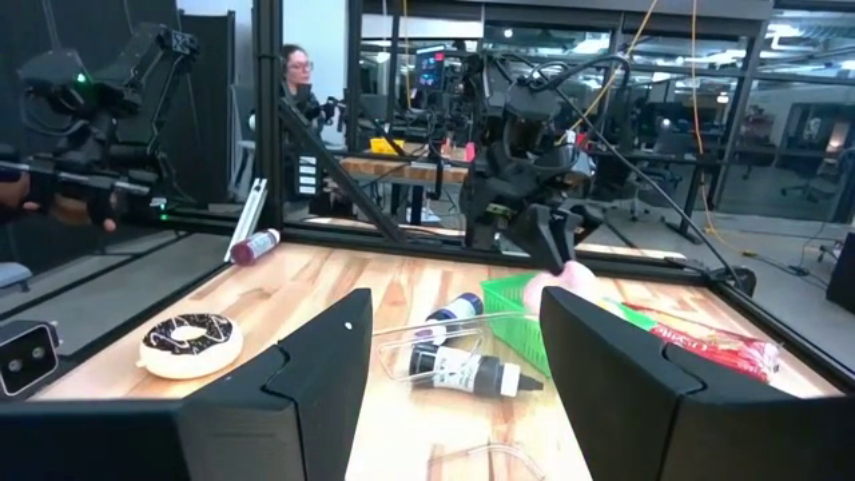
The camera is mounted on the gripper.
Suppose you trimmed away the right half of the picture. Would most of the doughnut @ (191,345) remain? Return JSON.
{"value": "yes"}
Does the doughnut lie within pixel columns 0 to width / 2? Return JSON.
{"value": "yes"}
